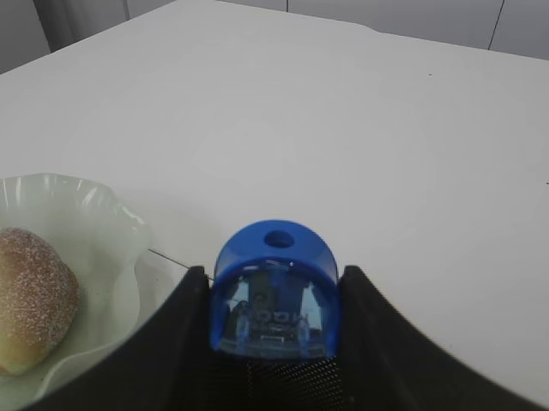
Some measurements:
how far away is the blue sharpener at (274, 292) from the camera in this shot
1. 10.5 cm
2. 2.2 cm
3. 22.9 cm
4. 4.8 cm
1
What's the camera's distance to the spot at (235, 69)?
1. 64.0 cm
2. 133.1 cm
1
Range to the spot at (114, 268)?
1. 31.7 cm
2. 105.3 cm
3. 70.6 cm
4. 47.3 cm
1
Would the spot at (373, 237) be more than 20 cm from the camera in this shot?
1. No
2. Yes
2
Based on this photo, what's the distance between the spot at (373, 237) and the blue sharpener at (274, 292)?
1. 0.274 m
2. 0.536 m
1
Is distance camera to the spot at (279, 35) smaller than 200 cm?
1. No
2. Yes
2
